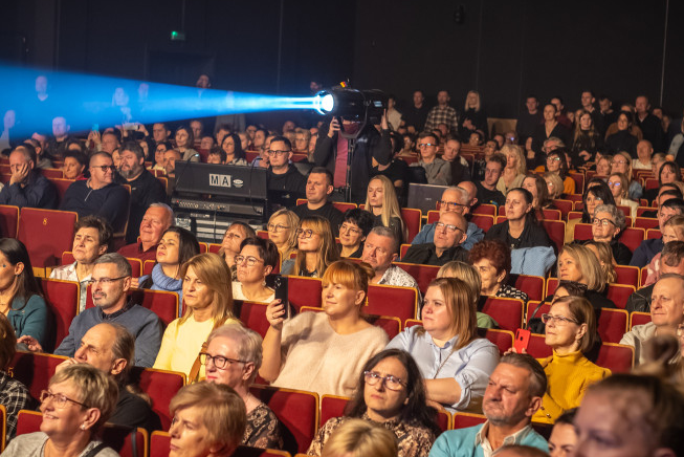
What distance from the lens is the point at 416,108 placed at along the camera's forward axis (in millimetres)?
14861

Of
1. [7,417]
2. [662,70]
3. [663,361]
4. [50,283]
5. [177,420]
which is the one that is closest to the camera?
[663,361]

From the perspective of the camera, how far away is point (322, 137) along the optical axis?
7251mm

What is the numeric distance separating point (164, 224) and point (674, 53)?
35.2ft

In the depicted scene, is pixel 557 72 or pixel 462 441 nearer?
pixel 462 441

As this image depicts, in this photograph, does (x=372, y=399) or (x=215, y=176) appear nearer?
(x=372, y=399)

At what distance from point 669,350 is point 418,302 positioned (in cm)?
314

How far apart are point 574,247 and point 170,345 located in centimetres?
193

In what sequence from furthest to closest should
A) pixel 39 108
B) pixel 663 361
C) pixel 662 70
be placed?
pixel 662 70 → pixel 39 108 → pixel 663 361

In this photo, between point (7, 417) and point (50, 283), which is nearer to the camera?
point (7, 417)

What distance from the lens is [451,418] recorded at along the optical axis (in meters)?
3.11

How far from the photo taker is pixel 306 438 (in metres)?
3.20

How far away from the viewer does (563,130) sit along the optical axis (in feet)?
41.2

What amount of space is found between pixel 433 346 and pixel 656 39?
39.0 feet

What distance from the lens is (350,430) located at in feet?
7.74

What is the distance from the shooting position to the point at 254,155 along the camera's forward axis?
10.2m

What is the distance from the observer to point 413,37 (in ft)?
51.7

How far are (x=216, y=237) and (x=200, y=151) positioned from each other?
3.77m

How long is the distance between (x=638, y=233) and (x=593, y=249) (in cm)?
179

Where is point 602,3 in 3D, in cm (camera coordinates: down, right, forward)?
(-322, 374, 1466)

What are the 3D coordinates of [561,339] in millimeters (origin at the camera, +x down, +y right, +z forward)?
(379, 755, 3483)

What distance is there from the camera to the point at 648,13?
14418 millimetres

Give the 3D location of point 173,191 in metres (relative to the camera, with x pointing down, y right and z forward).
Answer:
(-0.26, -1.18, 7.21)
